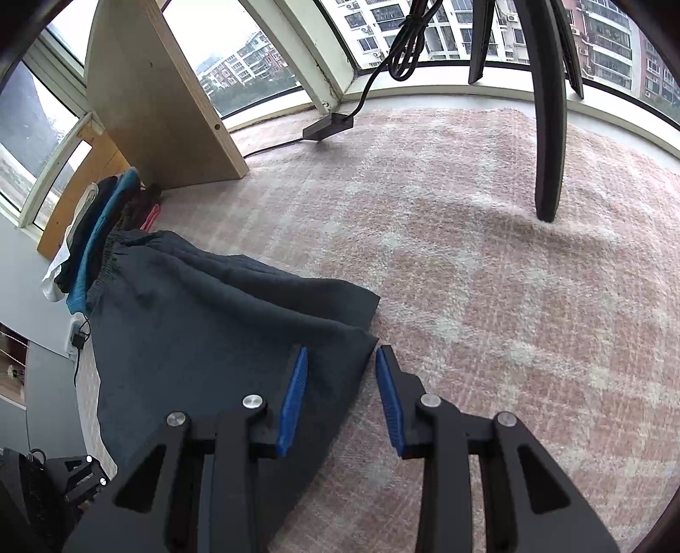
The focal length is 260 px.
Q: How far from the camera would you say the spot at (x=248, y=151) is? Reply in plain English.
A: Depth: 31.0cm.
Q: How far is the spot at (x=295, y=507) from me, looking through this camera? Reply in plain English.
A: It's roughly 10.4cm from the lens.
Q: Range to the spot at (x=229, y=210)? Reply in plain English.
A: That's 25.6cm.
